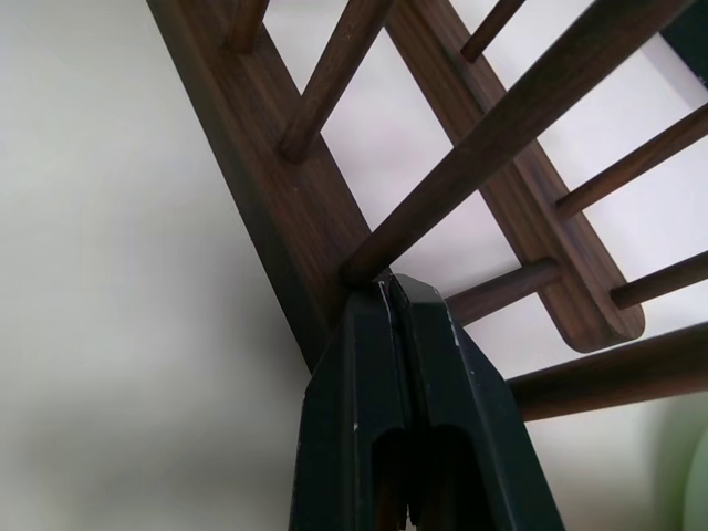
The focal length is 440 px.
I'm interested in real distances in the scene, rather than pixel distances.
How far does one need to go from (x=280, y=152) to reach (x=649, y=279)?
0.133 metres

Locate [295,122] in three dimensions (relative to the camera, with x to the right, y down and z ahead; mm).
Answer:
(-13, -36, 112)

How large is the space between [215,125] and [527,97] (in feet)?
0.303

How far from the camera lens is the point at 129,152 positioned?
121 millimetres

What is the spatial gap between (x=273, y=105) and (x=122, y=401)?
0.089 m

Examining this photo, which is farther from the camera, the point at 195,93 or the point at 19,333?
the point at 195,93

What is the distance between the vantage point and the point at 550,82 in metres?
0.062

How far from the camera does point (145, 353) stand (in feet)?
0.334

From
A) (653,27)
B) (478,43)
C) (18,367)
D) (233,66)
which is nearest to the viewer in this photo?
(653,27)

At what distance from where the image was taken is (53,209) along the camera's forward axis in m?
0.107

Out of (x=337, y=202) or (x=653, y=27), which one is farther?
(x=337, y=202)

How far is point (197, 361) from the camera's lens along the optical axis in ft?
0.346

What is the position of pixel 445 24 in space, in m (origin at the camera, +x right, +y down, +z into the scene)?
(0.042, -0.102, 0.186)

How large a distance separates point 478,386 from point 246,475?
64mm

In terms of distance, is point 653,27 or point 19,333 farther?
point 19,333

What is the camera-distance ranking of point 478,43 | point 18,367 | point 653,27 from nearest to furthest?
point 653,27, point 18,367, point 478,43

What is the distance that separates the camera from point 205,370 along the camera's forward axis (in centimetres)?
10.5

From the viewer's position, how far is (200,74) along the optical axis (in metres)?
0.131

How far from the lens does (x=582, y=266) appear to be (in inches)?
6.15

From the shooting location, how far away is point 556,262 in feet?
0.520

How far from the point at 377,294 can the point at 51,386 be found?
0.237 ft

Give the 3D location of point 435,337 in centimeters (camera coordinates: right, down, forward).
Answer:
(1.4, 1.2, 7.0)

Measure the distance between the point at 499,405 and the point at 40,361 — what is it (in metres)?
0.093
